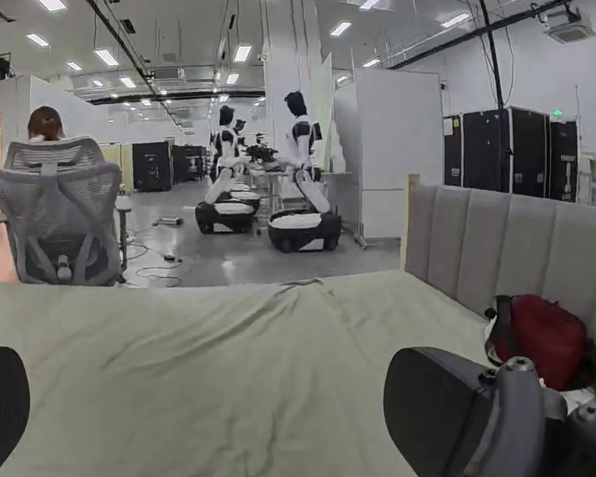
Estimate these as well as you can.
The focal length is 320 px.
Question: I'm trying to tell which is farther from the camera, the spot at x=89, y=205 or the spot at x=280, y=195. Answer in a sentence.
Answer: I think the spot at x=280, y=195.

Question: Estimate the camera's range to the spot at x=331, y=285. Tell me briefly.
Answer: About 115.3 cm.

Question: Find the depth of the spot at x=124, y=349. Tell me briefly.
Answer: Around 67.3 cm.

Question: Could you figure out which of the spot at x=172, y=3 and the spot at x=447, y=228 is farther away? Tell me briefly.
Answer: the spot at x=172, y=3

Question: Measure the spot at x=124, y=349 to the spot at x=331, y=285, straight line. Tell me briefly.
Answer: Straight line: 72.0 cm.

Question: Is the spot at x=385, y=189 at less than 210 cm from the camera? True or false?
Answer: False.

